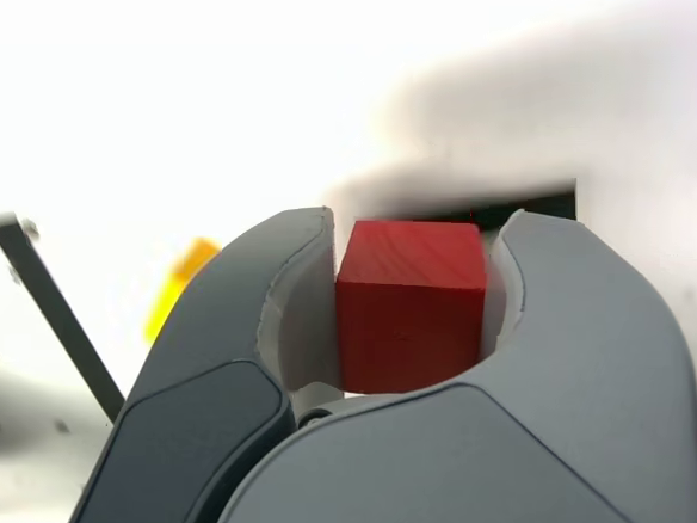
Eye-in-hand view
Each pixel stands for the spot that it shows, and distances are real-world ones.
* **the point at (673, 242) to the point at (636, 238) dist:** 0.016 m
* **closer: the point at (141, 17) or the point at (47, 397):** the point at (141, 17)
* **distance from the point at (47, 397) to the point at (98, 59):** 0.220 m
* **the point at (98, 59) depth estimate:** 0.193 m
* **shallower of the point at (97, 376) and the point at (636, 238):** the point at (636, 238)
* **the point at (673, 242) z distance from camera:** 0.210 m
